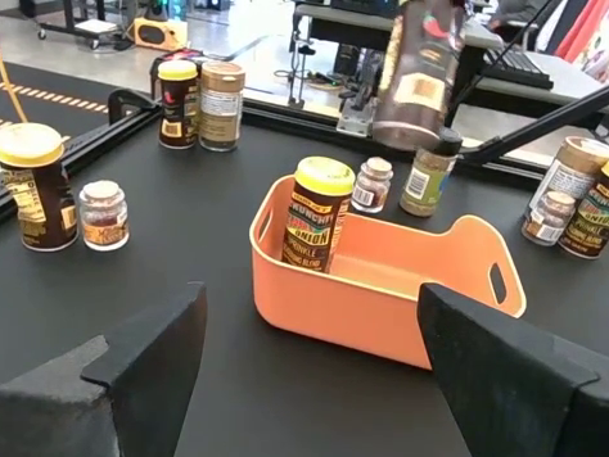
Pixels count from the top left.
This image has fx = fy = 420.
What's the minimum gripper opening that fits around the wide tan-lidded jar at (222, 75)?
approximately 0.056 metres
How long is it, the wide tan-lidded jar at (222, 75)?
approximately 0.118 metres
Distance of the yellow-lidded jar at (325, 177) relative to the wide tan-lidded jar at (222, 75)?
approximately 0.286 metres
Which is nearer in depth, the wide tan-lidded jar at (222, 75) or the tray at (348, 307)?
the tray
